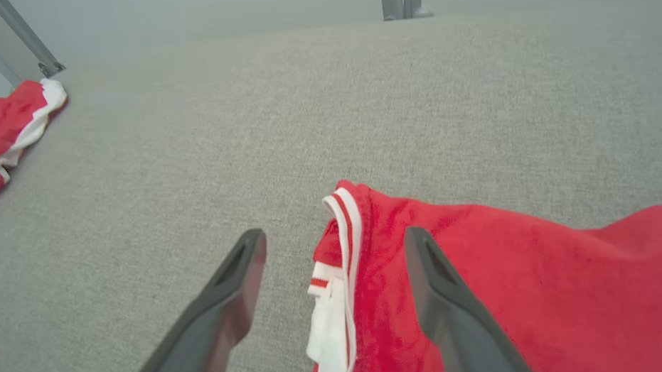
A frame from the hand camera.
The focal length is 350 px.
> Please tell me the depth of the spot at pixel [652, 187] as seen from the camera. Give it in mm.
Around 187 mm
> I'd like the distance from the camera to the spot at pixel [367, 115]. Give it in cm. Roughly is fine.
Around 27 cm
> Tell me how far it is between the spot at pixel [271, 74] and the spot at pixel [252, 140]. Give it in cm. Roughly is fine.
Around 10 cm
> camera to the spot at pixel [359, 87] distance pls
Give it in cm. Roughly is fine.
Around 30 cm
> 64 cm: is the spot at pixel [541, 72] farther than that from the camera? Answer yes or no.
No
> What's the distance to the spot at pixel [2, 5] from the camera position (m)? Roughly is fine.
Around 0.87 m
